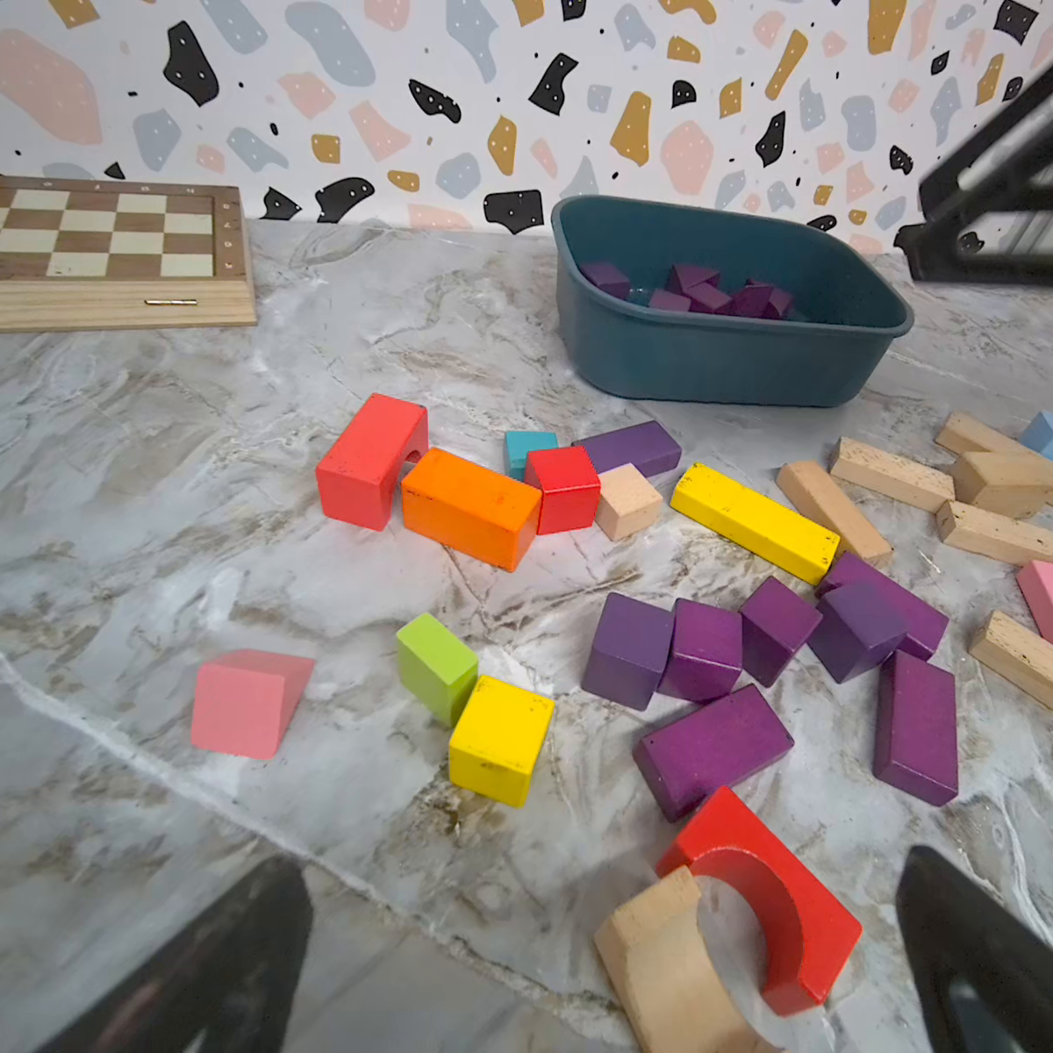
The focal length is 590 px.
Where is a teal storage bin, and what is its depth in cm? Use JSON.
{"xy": [645, 353], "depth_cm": 35.6}
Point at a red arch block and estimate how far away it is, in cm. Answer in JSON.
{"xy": [727, 846], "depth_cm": 18.9}
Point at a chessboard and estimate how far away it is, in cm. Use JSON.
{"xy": [166, 235], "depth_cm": 34.8}
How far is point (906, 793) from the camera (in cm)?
24.5
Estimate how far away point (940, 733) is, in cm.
24.9
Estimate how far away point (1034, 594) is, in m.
0.332
